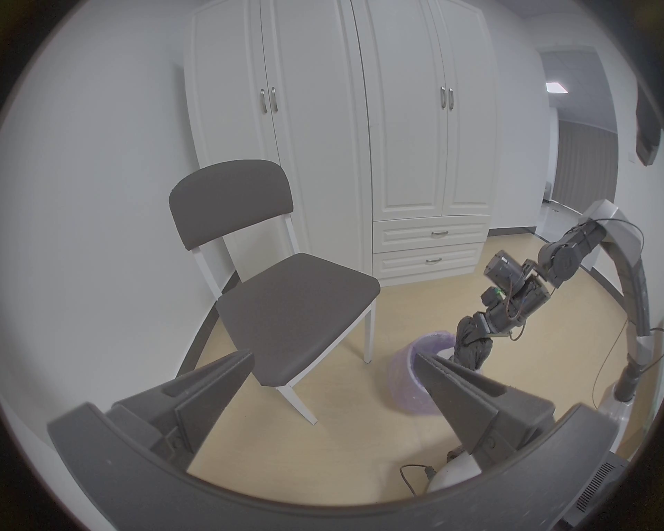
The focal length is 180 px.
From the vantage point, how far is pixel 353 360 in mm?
729

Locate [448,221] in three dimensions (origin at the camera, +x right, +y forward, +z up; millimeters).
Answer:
(661, 881, 253)

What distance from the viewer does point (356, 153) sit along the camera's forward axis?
0.70 metres

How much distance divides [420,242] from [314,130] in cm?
78.6

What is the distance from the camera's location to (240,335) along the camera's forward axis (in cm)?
37.5

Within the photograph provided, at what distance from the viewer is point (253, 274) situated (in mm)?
1003

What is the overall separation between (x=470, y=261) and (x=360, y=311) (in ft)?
3.60

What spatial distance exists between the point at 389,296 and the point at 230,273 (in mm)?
1139

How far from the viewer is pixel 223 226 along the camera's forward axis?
18.38 inches

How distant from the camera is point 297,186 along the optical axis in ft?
2.52

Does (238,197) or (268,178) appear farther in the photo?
(268,178)

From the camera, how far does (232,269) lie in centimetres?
127.0

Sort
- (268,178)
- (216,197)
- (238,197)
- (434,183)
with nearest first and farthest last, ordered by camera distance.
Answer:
(216,197), (238,197), (268,178), (434,183)

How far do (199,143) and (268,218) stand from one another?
0.56 meters

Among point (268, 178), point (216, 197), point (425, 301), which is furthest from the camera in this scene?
point (425, 301)

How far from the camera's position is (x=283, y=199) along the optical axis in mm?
593

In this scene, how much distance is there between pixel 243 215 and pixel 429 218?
88.0cm

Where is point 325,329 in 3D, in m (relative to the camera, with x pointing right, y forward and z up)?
(-0.011, 0.373, -0.135)

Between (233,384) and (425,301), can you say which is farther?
(425,301)

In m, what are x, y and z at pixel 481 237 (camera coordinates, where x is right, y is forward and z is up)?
(0.979, 0.942, 0.188)

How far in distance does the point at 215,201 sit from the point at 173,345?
71.7 cm

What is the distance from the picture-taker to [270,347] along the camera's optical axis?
342 mm
